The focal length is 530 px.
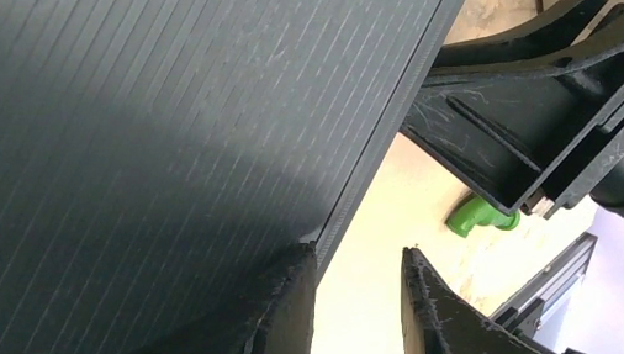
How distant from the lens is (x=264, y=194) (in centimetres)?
13.3

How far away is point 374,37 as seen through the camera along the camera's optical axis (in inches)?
5.44

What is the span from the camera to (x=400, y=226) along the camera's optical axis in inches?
15.06

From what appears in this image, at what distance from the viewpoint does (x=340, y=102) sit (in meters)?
0.139

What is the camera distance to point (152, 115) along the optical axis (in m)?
0.105

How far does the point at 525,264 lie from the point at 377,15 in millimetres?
569

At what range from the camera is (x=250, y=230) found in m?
0.134

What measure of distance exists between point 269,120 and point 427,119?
0.356ft

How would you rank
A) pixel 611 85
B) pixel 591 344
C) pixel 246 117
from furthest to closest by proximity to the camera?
1. pixel 591 344
2. pixel 611 85
3. pixel 246 117

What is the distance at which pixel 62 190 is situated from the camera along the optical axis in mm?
99

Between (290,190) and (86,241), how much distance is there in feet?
0.164

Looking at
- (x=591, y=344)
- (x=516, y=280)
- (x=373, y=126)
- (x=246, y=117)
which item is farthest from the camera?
(x=591, y=344)

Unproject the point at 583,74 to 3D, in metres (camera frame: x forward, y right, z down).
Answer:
(0.193, 0.106, -0.040)

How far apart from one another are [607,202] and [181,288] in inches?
7.95

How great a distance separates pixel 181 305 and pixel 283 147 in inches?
1.71

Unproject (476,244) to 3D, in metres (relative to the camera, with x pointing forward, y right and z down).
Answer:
(0.496, 0.159, 0.065)

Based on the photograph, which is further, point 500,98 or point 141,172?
point 500,98

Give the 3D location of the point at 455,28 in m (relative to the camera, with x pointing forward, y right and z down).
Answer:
(0.338, 0.095, -0.098)

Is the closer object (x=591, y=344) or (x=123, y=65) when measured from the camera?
(x=123, y=65)

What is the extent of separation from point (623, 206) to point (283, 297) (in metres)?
0.199

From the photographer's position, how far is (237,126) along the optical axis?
12.0 cm

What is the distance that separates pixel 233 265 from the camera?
5.30 inches
